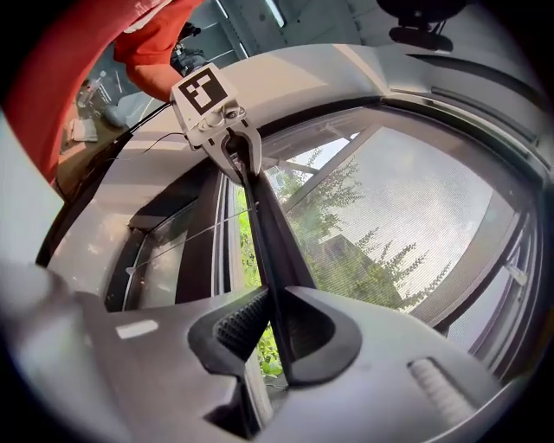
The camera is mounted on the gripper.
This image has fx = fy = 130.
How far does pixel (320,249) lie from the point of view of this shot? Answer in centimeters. around 47.5 centimeters
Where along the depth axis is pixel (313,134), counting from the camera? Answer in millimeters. around 440 millimeters
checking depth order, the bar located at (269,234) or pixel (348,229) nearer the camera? the bar located at (269,234)
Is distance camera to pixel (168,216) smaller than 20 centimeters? no
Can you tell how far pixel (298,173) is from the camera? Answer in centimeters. around 55.7 centimeters
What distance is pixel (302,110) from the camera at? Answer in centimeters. around 38.7 centimeters
